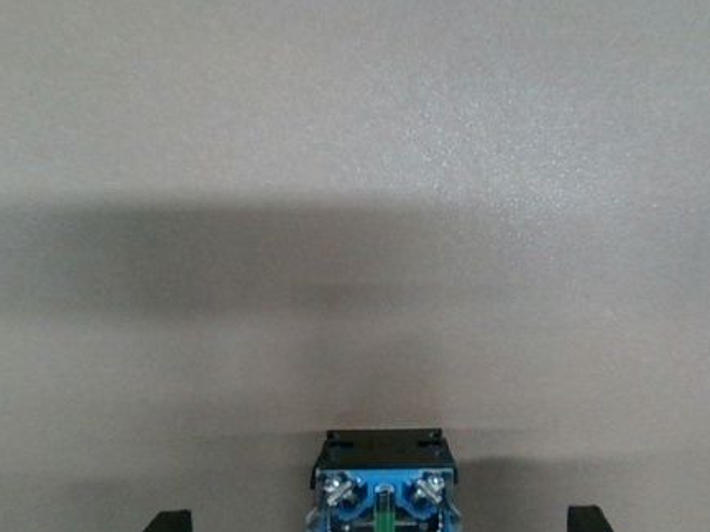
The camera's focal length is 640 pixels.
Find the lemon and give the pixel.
No lemon in view, so I can't say.
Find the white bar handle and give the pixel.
I can't see the white bar handle here.
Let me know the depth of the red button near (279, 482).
I don't see any red button in this image.
